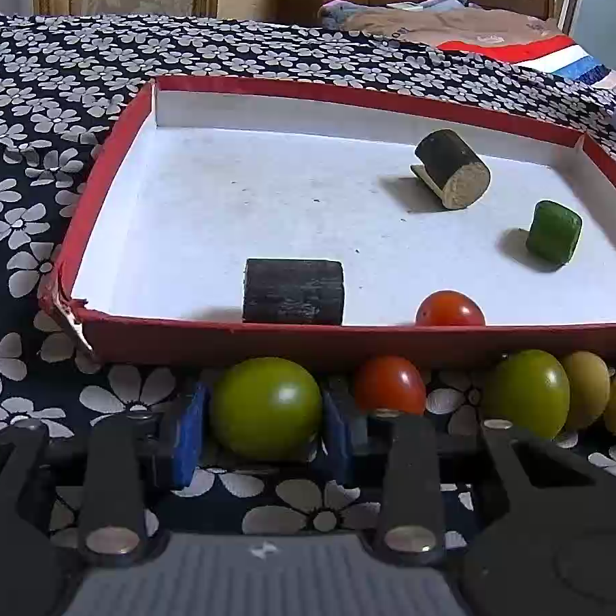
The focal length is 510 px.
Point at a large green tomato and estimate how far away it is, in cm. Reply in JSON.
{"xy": [266, 406], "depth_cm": 13.3}
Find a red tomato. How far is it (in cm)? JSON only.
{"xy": [388, 383], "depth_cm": 15.9}
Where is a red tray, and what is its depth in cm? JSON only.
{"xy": [403, 344], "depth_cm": 16.3}
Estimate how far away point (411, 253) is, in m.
0.24
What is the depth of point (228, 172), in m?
0.28
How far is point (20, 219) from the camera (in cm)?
23.6
